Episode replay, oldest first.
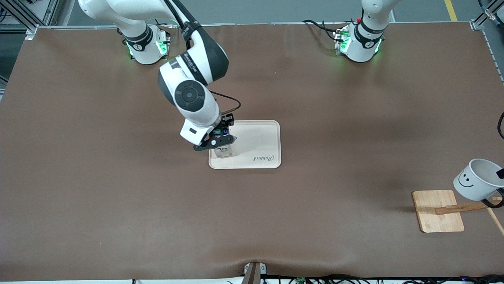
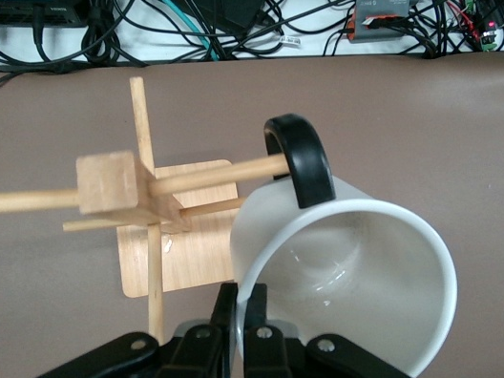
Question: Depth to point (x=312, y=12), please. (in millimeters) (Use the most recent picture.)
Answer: 586 mm.

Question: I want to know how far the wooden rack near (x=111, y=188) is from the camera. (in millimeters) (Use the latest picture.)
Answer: 162 mm.

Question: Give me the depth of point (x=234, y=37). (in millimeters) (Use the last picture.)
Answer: 552 mm.

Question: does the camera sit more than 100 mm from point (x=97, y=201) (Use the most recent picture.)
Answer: Yes.

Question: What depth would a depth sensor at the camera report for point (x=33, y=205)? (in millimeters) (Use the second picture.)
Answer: 173 mm.

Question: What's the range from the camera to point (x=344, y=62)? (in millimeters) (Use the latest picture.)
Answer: 581 mm.

